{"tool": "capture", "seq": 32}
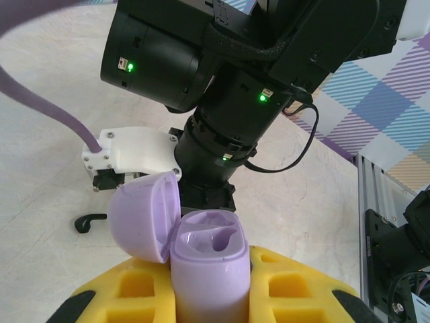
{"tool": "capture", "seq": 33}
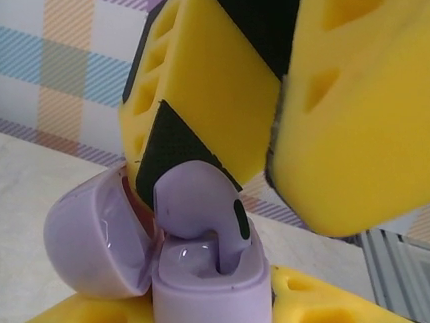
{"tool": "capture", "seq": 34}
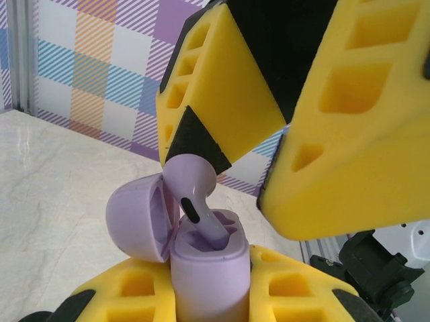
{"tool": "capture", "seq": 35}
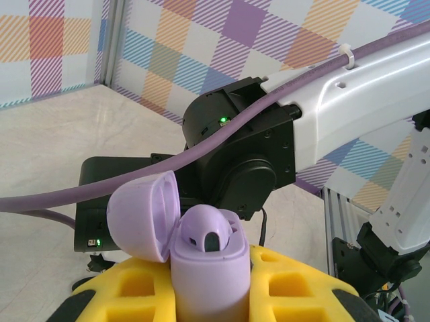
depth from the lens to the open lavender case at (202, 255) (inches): 2.5
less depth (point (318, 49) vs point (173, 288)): point (173, 288)
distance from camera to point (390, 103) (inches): 7.1
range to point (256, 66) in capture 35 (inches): 27.1
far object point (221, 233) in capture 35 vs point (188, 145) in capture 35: point (188, 145) in capture 35
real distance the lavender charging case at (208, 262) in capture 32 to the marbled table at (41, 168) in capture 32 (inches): 11.4
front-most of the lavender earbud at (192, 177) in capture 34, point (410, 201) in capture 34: point (410, 201) in capture 34
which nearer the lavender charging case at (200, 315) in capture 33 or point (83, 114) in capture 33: lavender charging case at (200, 315) in capture 33
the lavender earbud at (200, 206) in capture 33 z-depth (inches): 2.9
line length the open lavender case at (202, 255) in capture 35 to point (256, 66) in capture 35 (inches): 27.2
